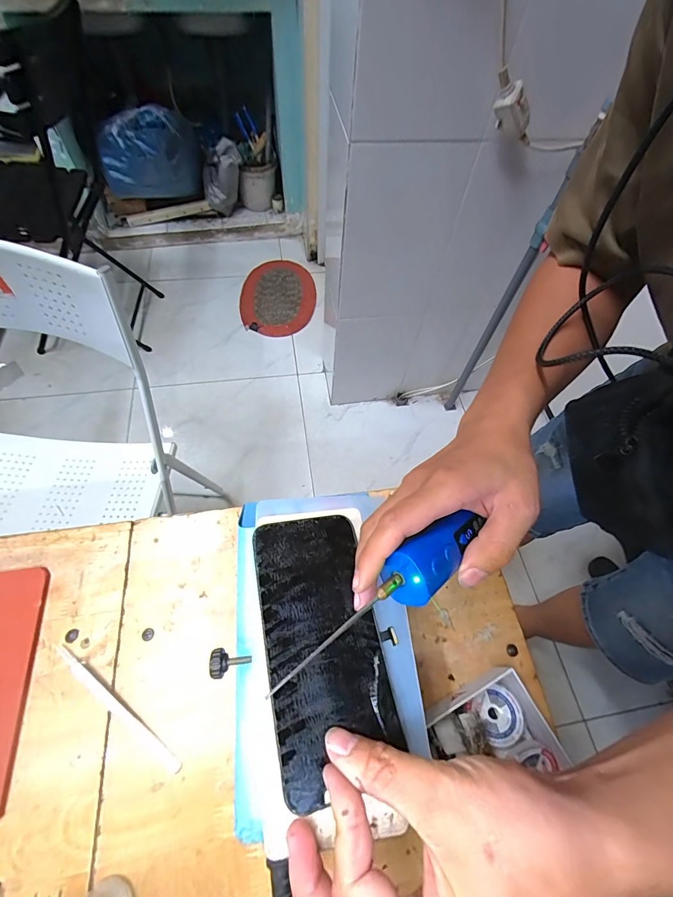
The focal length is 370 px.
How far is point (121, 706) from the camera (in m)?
0.33
